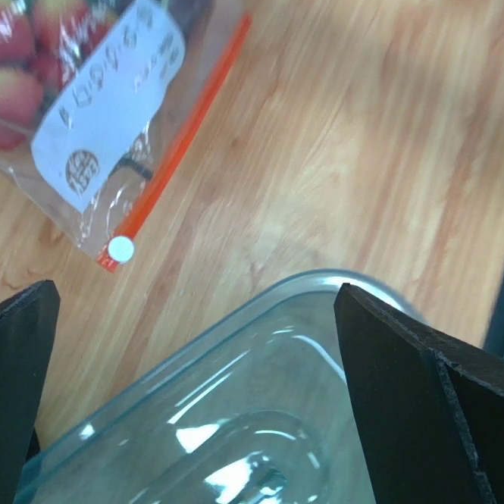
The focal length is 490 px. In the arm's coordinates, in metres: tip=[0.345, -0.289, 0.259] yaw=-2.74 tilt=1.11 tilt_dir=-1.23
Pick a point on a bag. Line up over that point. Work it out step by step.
Bag: at (66, 54)
Spot straight below the gripper: (161, 329)
Error right in the picture ~ -0.066 m
Error up in the picture ~ 0.159 m
Picture right, in the arm's axes = (cos(yaw), sin(yaw)) = (cos(-2.74), sin(-2.74)) = (-0.920, -0.391)
Picture up, in the arm's axes = (-sin(yaw), cos(yaw)) = (0.391, -0.920)
Move = error right * picture right + error up * picture up = -0.066 * (-0.920, -0.391) + 0.159 * (0.391, -0.920) = (0.123, -0.120) m
New position = tip + move = (0.345, -0.289) + (0.123, -0.120) = (0.468, -0.409) m
Distance to move = sqrt(0.123**2 + (-0.120)**2) = 0.172 m
Lined up already (within 0.02 m)? 0.172 >= 0.02, so no
